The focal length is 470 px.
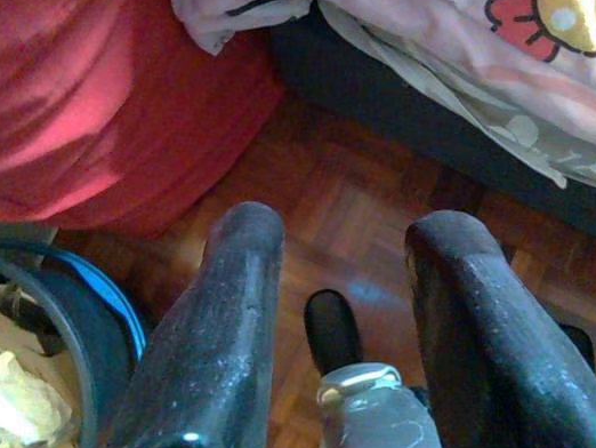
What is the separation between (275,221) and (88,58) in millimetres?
333

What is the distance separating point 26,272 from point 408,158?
51.9cm

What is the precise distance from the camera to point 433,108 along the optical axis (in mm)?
507

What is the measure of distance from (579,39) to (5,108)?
36.6 cm

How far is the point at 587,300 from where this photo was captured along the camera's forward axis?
683 mm

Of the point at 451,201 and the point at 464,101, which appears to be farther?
the point at 451,201

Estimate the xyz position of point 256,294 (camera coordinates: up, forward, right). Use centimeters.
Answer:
(-1.0, 6.9, -0.6)

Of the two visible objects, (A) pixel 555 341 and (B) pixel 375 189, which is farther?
(B) pixel 375 189

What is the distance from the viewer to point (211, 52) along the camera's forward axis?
0.52 m

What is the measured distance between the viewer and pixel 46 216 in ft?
1.45

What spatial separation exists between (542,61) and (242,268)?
12.83 inches

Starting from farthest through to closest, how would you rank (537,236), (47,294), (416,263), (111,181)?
(537,236)
(111,181)
(47,294)
(416,263)

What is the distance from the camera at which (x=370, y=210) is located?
0.71 m

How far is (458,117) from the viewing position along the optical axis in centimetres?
50.0

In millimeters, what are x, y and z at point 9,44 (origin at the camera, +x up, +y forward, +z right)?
(102, 264, -162)

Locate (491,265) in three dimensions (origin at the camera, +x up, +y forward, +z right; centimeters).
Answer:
(-0.7, 7.4, 3.1)

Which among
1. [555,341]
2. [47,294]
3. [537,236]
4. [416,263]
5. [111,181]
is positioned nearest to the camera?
[555,341]

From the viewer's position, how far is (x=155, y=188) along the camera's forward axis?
1.859ft

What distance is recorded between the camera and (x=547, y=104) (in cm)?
33.3

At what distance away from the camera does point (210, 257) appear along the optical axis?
7.9cm

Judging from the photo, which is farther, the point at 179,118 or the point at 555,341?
the point at 179,118

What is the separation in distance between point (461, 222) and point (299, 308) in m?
0.63

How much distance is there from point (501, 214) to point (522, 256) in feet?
0.23
